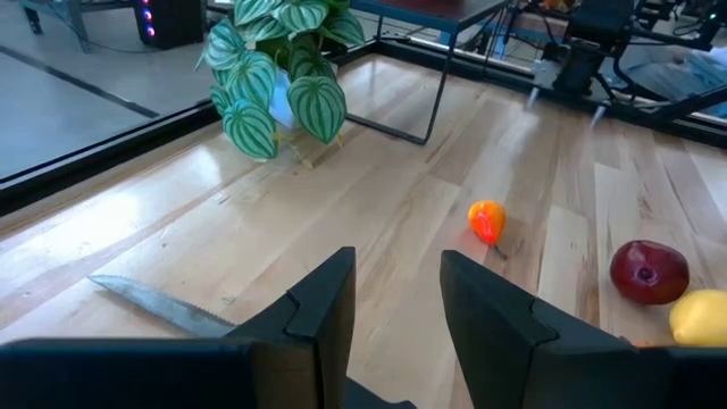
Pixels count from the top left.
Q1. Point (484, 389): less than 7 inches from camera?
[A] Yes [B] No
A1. A

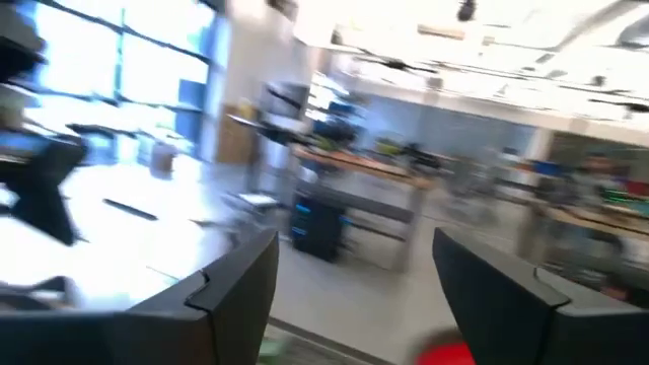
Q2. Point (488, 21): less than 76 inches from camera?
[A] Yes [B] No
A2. B

